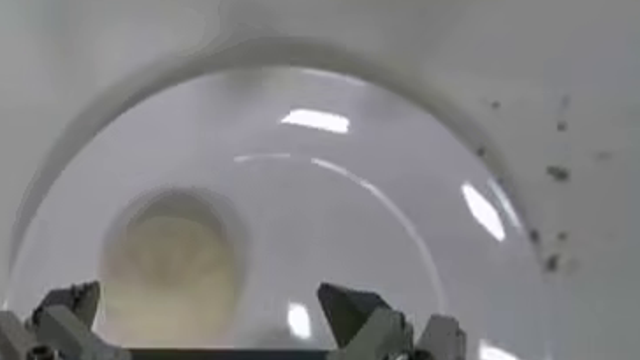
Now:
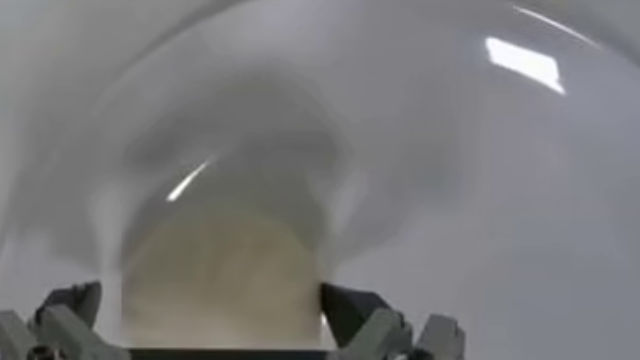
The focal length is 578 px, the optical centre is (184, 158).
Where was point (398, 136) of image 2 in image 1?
[297, 173]
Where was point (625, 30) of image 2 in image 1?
[460, 101]
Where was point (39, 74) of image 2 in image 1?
[44, 122]
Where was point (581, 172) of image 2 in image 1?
[421, 202]
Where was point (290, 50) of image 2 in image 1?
[223, 112]
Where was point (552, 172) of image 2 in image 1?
[402, 201]
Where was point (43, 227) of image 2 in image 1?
[47, 233]
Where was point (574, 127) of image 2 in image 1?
[416, 170]
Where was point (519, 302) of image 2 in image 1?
[377, 290]
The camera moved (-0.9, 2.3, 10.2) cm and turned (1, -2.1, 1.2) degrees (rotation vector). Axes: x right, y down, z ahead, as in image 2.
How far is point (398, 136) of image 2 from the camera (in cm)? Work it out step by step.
Match in image 1: (297, 173)
Lens distortion: small
Corrected for the turn = (297, 173) rotated by (-1, 2.1, -1.2) degrees = (320, 181)
Parallax in x = 320 − 398 = -78 px
Pixels from centre = 320 − 184 = 136 px
Depth = (focal length × move right − pixels from centre × move ahead) / parallax = (578 × (-0.9) − 136 × 10.2) / (-78) = (-520.2 − 1387.2) / (-78) = -1907.4 / (-78) = 24.5 cm
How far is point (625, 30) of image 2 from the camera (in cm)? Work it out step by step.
Match in image 1: (460, 101)
Lens distortion: small
Corrected for the turn = (460, 101) rotated by (-1, 2.1, -1.2) degrees = (485, 104)
Parallax in x = 485 − 625 = -140 px
Pixels from centre = 485 − 184 = 301 px
Depth = (focal length × move right − pixels from centre × move ahead) / parallax = (578 × (-0.9) − 301 × 10.2) / (-140) = (-520.2 − 3070.2) / (-140) = -3590.4 / (-140) = 25.6 cm
